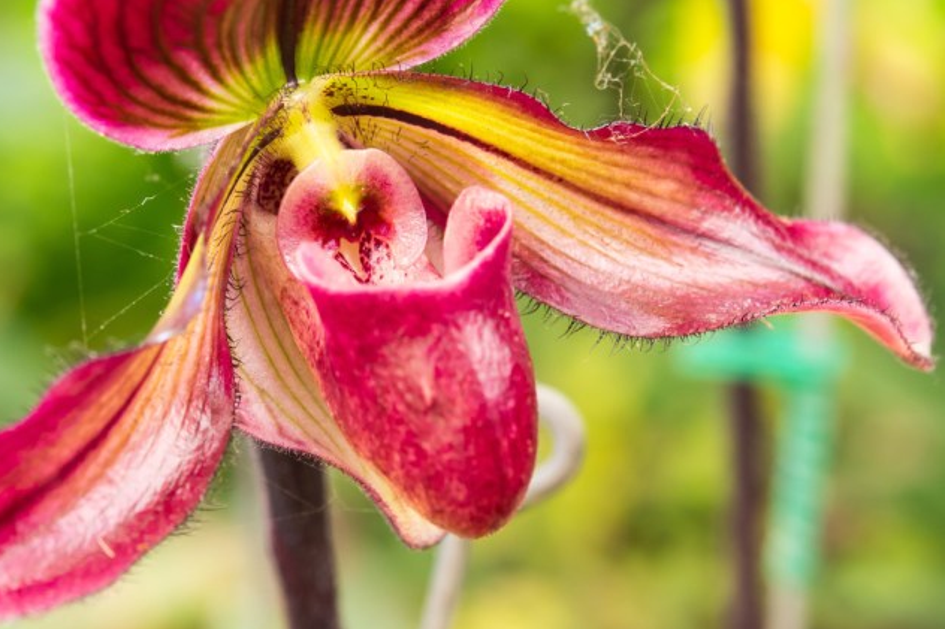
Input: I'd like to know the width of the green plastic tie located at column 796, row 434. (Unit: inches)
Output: 0.6
